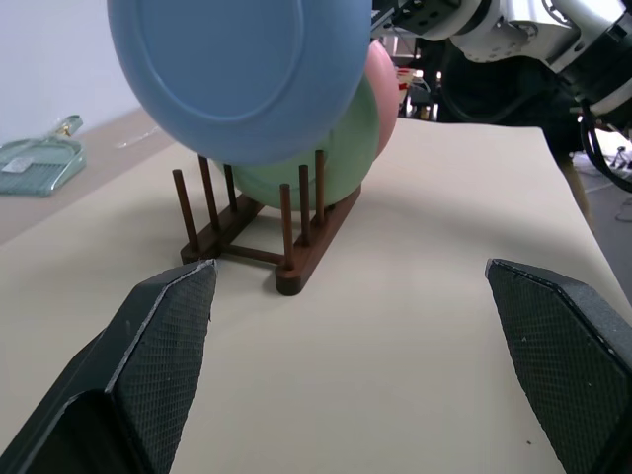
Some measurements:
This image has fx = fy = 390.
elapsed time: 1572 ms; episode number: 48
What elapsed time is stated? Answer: The stated elapsed time is 1572 ms.
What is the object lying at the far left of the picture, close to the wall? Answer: It is a pale teal dustpan.
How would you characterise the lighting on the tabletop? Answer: Bright and even, with soft shadows.
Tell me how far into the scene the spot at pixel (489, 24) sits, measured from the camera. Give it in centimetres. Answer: around 30 cm
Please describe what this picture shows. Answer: The picture shows a pale tabletop with a dark brown wooden rack and blue, green and pink plates, with black gripper fingers in the foreground, a teal dustpan at the left and part of a robotic arm at the upper right.
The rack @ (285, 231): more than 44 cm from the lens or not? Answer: nope
